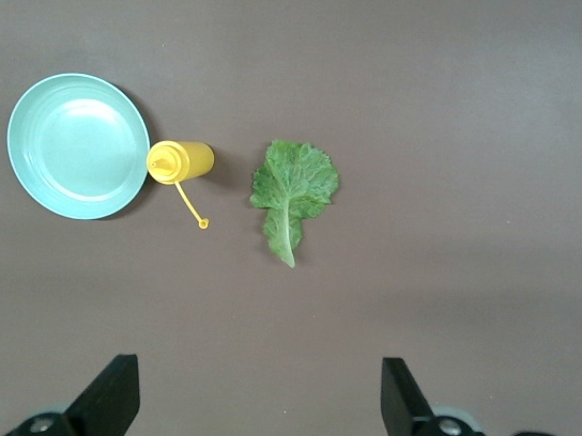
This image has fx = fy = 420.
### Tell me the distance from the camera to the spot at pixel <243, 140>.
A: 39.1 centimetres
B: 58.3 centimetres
B: 58.3 centimetres

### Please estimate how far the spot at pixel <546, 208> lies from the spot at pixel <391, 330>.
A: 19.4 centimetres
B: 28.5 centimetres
B: 28.5 centimetres

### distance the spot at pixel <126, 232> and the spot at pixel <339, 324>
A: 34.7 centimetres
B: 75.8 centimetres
A: 34.7 centimetres

